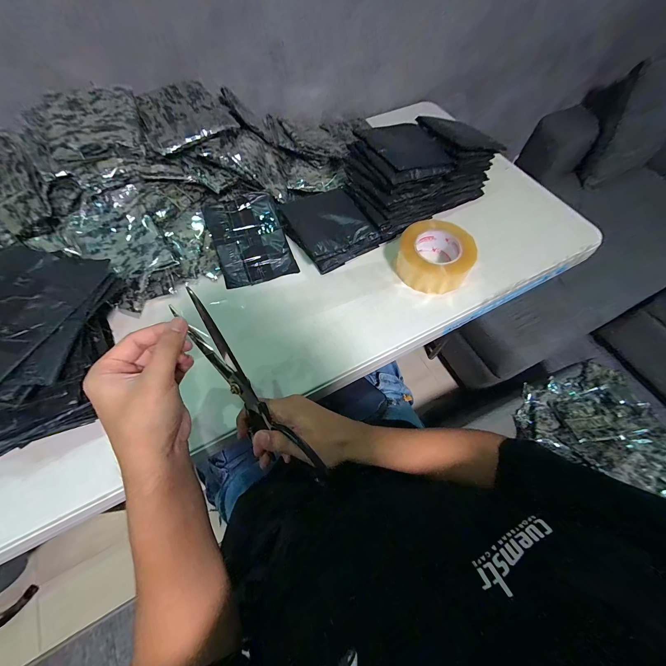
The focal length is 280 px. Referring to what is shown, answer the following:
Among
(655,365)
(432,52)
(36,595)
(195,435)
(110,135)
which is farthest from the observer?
(655,365)

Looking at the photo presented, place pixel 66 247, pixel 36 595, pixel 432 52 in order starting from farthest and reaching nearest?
pixel 36 595 → pixel 432 52 → pixel 66 247

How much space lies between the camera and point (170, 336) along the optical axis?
0.250 metres

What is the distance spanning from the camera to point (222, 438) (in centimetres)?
38.6

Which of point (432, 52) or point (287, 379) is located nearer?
point (287, 379)

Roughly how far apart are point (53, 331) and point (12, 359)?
44 millimetres

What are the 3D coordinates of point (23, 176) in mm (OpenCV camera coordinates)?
(-488, -247, 441)

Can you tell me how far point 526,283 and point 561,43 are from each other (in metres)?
1.020

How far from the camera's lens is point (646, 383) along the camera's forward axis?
3.606 feet

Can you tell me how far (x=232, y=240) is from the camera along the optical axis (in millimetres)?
504

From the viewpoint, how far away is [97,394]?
0.763 feet

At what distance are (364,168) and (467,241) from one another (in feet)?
0.727

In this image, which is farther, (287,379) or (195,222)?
(195,222)

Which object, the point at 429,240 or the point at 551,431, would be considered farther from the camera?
the point at 551,431

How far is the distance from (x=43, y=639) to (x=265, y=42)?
5.457ft

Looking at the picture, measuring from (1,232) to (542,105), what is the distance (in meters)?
1.597

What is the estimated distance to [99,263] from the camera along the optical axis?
1.313 ft

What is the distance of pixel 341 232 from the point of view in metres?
0.505

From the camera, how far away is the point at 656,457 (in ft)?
2.229

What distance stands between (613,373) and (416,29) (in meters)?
1.091

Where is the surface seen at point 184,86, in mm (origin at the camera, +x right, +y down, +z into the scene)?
(-256, -425, 483)

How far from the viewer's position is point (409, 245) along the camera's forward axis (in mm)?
473

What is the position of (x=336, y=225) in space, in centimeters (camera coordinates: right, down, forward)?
(0.6, -19.6, 51.0)
